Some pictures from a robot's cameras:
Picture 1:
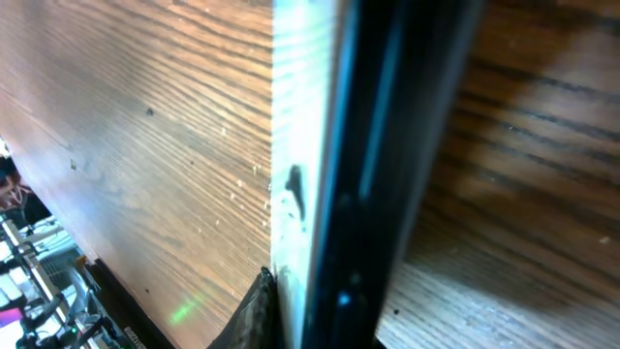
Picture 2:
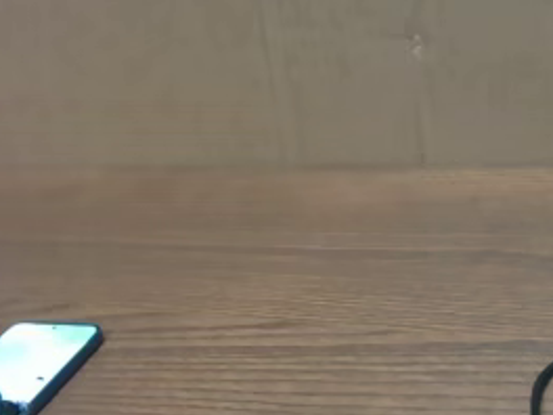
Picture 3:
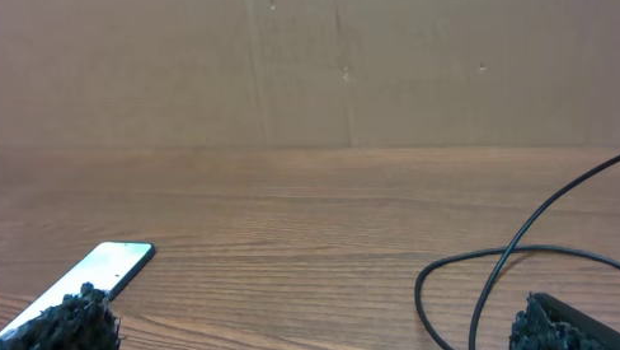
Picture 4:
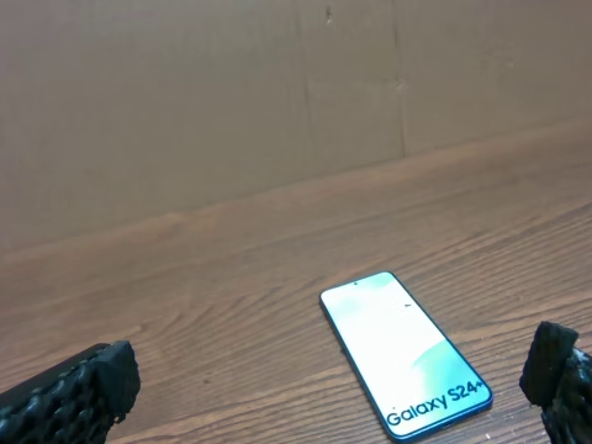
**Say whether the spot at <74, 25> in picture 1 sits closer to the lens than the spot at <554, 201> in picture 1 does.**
No.

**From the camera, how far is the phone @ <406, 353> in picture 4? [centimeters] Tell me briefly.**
About 29.2 cm from the camera.

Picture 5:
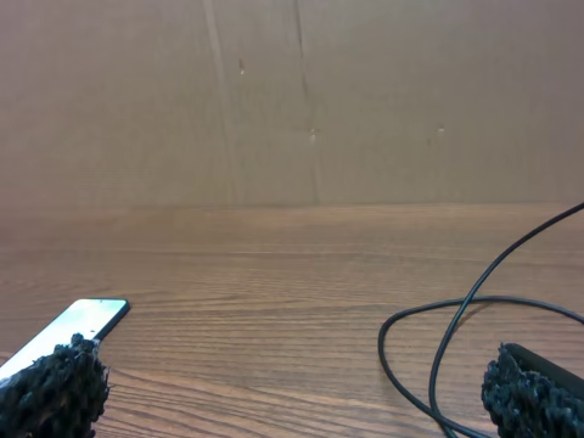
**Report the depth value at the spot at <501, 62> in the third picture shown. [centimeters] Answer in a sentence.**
That's 53.7 cm.

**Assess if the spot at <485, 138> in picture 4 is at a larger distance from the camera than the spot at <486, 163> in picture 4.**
Yes.

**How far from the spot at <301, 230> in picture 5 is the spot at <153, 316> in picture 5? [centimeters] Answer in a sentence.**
I get 23.5 cm.

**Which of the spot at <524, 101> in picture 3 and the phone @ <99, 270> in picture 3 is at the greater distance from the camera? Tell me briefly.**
Farther: the spot at <524, 101> in picture 3

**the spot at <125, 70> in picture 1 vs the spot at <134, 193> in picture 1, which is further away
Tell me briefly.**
Looks like the spot at <134, 193> in picture 1.

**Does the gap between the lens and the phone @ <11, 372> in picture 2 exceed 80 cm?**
No.

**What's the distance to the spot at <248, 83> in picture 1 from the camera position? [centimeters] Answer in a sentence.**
I'd estimate 10.7 cm.

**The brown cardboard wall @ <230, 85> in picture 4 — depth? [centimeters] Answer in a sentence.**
That's 56.0 cm.

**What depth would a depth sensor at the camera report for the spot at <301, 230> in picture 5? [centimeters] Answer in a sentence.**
It's roughly 58.0 cm from the lens.

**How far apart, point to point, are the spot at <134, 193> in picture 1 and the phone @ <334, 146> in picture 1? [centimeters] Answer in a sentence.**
They're about 20.1 cm apart.

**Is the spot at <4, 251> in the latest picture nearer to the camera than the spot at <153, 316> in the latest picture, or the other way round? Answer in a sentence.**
It's the spot at <153, 316> in the latest picture.

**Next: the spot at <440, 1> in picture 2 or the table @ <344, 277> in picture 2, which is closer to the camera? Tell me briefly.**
Going with the table @ <344, 277> in picture 2.

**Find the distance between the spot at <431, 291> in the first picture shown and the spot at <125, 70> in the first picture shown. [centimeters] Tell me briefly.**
Somewhere around 17.0 cm.

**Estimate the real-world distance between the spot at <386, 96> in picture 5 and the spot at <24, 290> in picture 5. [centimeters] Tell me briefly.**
Around 56.3 cm, point to point.

